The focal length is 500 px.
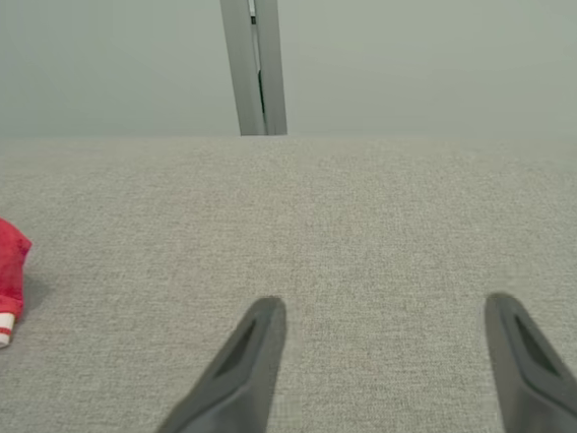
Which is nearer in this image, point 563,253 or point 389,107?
point 563,253

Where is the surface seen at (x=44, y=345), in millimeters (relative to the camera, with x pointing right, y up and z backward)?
(-113, -61, -246)

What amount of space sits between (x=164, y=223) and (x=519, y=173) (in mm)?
269

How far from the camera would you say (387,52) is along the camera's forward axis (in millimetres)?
748

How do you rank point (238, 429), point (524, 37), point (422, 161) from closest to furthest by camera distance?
point (238, 429) < point (422, 161) < point (524, 37)

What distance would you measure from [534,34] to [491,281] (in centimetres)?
59.7

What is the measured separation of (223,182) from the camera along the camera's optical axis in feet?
1.25

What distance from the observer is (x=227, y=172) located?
39.8 cm

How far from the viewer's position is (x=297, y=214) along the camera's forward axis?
1.084ft

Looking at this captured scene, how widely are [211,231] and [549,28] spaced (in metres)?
0.64

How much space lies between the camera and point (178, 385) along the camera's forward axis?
21.9 centimetres

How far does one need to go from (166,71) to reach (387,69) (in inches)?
12.68

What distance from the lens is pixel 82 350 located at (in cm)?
24.1

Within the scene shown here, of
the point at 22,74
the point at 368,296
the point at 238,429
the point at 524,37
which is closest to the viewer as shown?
the point at 238,429

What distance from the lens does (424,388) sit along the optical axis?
0.679 ft

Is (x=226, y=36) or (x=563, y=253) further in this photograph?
(x=226, y=36)

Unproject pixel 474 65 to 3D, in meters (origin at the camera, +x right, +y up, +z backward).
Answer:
(0.279, 0.227, -0.743)

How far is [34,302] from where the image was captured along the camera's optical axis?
27.1 cm

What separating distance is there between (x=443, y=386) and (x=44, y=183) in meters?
0.32

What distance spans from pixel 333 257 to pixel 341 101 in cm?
54.3

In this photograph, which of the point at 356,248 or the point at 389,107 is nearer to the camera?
the point at 356,248

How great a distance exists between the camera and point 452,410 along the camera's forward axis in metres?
0.20

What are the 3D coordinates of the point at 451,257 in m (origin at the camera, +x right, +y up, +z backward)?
(0.095, -0.024, -0.283)
